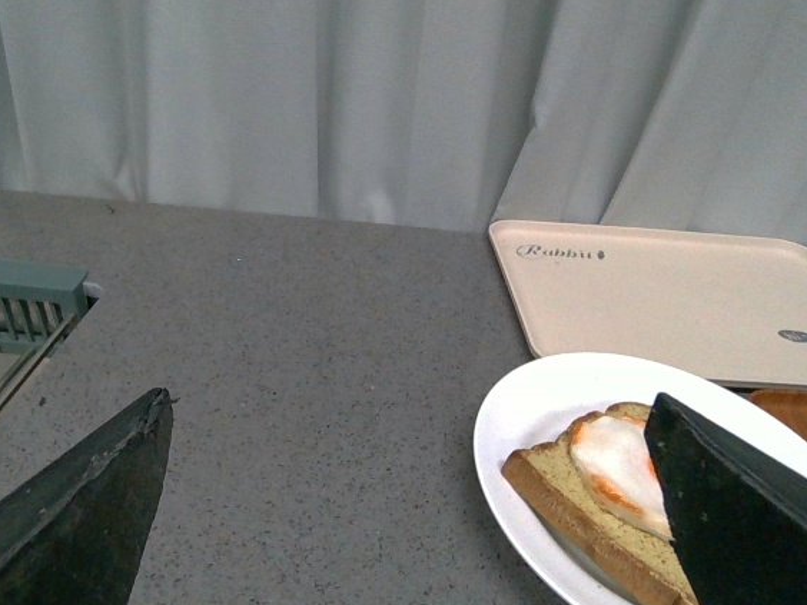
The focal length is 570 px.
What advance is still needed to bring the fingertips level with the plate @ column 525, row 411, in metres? approx. 0.226 metres
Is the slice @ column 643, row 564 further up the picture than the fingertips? no
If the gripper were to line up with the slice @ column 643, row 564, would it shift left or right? right
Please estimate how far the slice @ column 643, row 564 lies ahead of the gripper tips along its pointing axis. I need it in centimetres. approx. 10.2 centimetres
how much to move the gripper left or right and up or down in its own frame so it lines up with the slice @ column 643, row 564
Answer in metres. 0.136 metres right, 0.188 metres down
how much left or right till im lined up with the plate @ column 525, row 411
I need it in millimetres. 111 millimetres right
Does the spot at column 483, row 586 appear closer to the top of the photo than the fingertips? no
